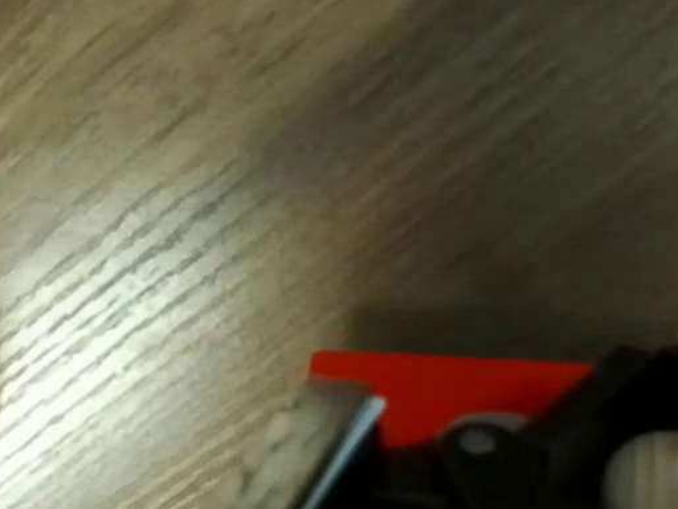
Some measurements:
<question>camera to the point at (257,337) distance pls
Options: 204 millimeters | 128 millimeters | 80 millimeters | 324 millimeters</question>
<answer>204 millimeters</answer>
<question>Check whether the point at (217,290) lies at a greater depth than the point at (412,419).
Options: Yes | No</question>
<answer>Yes</answer>
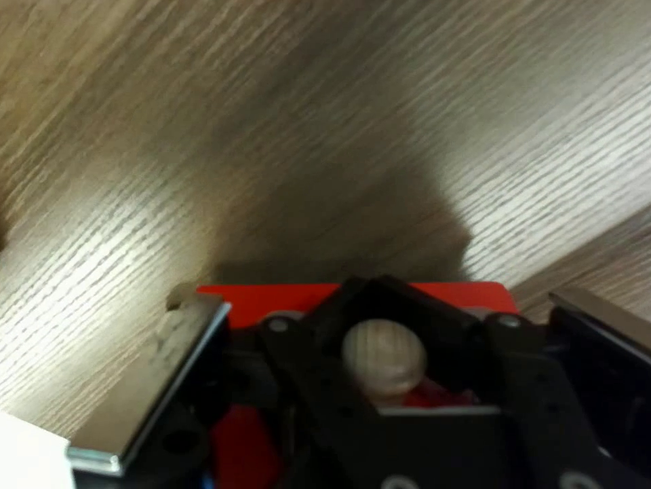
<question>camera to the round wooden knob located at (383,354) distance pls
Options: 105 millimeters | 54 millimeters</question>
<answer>105 millimeters</answer>
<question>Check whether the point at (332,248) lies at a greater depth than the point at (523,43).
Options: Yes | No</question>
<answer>Yes</answer>
